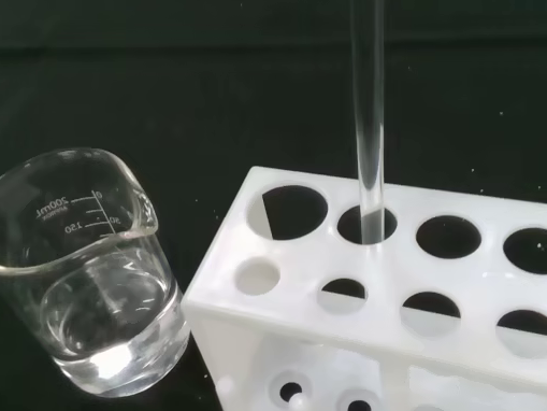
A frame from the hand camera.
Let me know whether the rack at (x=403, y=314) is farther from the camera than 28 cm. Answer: no
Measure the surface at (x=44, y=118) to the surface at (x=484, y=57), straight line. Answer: 30.7 cm
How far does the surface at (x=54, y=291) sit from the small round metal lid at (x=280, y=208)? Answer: not in view
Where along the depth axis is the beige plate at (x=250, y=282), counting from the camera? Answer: beige plate not found
